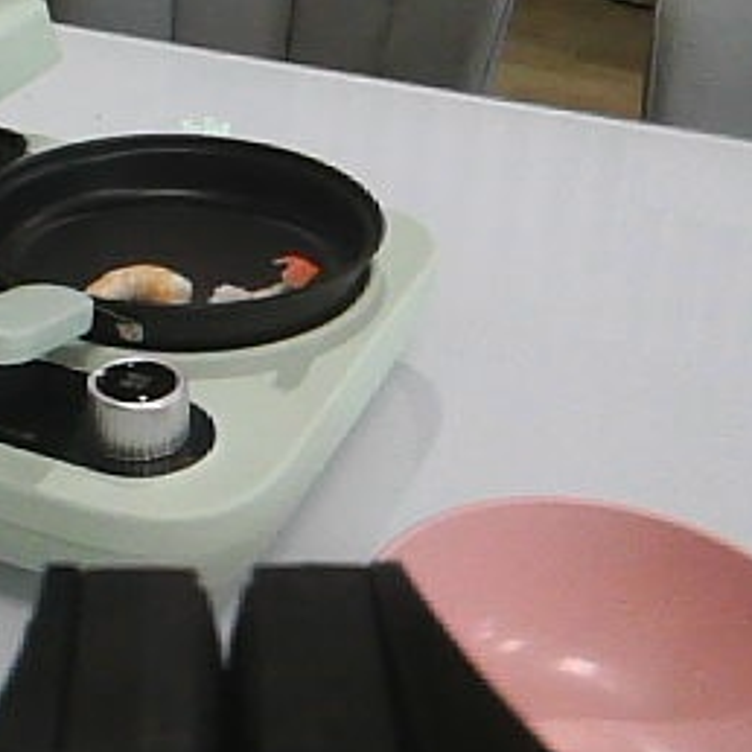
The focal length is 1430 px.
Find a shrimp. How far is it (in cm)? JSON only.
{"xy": [153, 284], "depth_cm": 53.9}
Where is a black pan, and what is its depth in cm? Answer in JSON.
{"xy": [202, 205], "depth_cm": 62.7}
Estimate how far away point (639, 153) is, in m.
0.854
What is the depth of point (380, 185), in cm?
79.7
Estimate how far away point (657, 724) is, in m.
0.421
